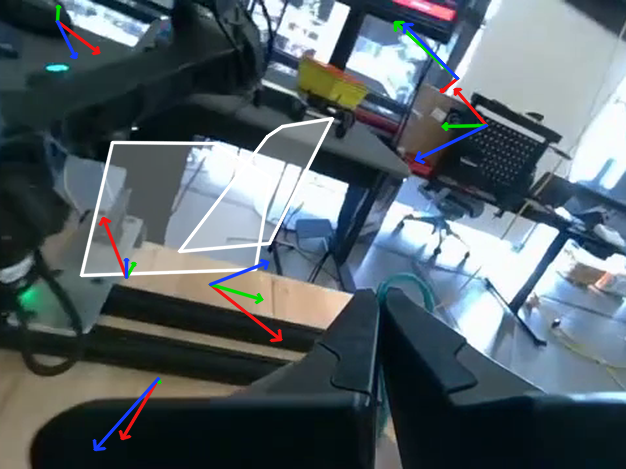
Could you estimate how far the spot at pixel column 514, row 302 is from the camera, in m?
about 2.98m

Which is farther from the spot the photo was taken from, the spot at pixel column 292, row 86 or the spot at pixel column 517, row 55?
the spot at pixel column 517, row 55

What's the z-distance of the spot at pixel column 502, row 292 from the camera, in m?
about 3.18m

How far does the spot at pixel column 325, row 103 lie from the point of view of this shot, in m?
about 0.89m

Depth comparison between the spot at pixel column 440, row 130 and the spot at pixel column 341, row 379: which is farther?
the spot at pixel column 440, row 130

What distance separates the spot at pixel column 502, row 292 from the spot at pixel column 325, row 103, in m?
about 2.81m

